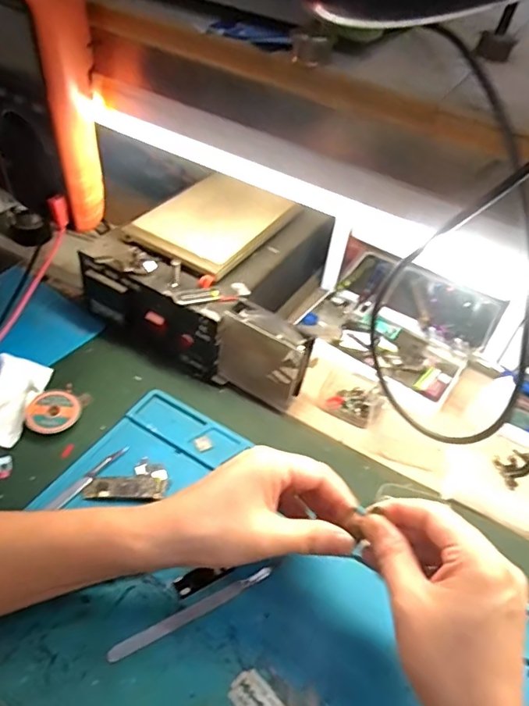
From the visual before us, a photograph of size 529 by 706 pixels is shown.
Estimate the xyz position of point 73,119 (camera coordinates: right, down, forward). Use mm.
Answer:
(-136, -166, 365)

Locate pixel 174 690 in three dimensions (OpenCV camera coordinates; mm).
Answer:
(-56, 211, 321)

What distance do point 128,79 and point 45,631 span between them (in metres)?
0.382

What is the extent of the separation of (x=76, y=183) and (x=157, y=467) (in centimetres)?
23.5

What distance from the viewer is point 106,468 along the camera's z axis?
0.423 meters

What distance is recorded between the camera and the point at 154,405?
0.474 meters

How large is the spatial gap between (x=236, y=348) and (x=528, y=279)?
0.299 meters

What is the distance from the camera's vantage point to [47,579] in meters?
0.311

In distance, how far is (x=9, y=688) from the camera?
1.014 feet

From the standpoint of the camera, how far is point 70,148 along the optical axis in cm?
37.7

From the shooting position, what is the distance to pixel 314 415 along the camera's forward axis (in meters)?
0.491

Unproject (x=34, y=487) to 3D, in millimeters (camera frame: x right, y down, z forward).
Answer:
(-183, 107, 409)

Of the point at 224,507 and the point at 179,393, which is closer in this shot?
the point at 224,507

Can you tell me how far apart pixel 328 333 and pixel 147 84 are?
0.314 metres

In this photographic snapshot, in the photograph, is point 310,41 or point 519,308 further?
point 519,308

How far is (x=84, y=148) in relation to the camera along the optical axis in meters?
0.388

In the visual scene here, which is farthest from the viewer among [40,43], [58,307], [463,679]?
[58,307]

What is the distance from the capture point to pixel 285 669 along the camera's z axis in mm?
335

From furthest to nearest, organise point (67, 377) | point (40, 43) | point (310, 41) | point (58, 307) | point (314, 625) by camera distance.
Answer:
point (58, 307) > point (67, 377) > point (314, 625) > point (40, 43) > point (310, 41)

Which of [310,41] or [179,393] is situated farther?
[179,393]

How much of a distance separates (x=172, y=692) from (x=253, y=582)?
3.32 inches

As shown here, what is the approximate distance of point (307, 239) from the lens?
55.8 centimetres

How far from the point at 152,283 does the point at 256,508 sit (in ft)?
0.792
